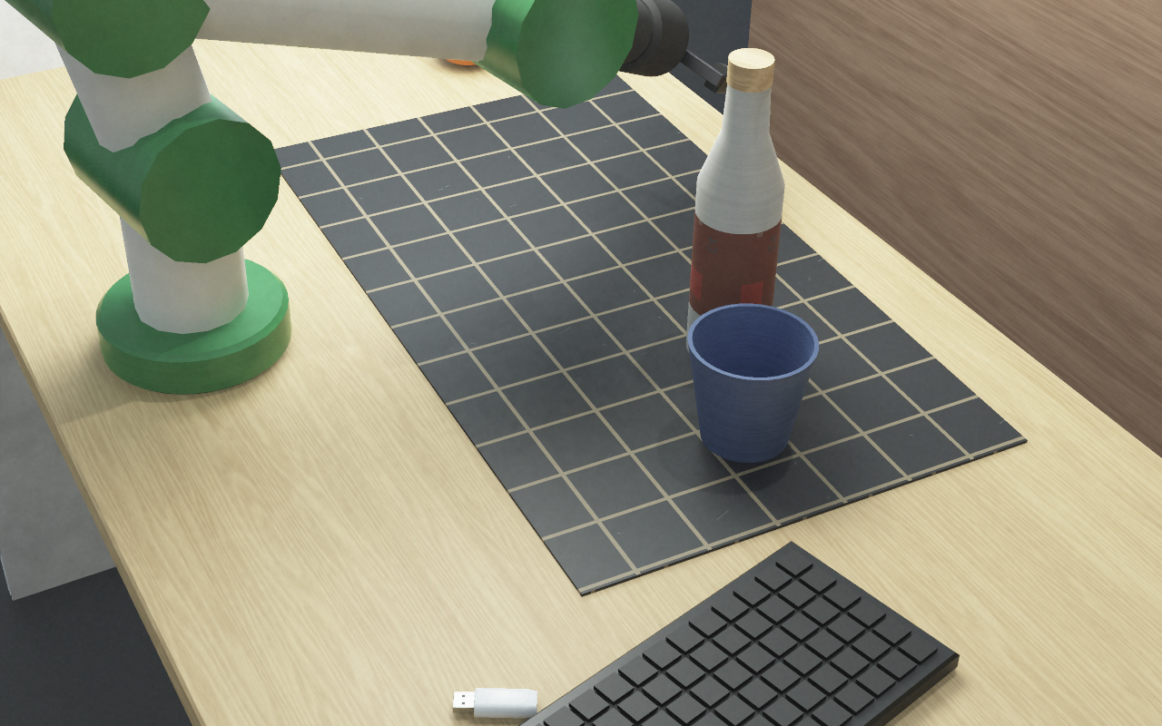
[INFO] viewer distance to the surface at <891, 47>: 69.6 in
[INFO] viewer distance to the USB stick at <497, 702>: 37.3 in
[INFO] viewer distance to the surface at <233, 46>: 63.8 in
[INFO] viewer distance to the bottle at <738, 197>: 44.5 in
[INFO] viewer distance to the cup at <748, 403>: 42.9 in
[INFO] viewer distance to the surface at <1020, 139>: 64.1 in
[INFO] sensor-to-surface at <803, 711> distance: 37.0 in
